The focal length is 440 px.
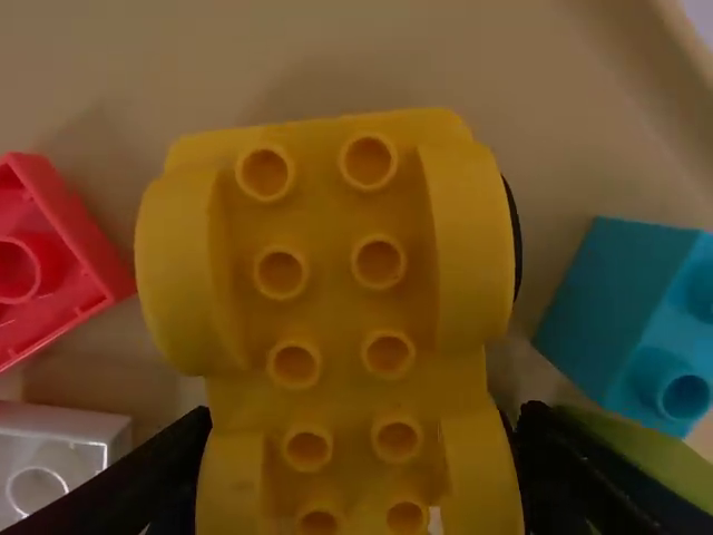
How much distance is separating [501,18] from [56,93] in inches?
3.62

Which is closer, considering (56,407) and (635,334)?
(635,334)

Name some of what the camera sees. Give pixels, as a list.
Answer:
- black wheel (517, 240)

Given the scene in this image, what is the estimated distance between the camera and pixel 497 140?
0.299ft

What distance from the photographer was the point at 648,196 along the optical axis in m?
0.094

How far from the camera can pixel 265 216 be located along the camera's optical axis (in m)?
0.069

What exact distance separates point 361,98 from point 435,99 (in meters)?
0.015

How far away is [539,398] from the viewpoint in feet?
0.339

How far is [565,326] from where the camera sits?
0.092m

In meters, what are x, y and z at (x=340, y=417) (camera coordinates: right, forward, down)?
(-0.004, 0.076, 0.025)

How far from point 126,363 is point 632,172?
121 millimetres

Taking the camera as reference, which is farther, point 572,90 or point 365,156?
point 572,90

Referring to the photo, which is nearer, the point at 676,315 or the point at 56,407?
the point at 676,315

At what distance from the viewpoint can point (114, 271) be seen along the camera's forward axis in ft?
0.289

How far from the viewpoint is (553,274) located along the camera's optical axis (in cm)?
9.8

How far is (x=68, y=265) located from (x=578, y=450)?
0.100 meters

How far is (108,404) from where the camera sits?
10.2 cm

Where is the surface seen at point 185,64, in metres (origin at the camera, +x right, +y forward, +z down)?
(-0.037, 0.087, -0.042)
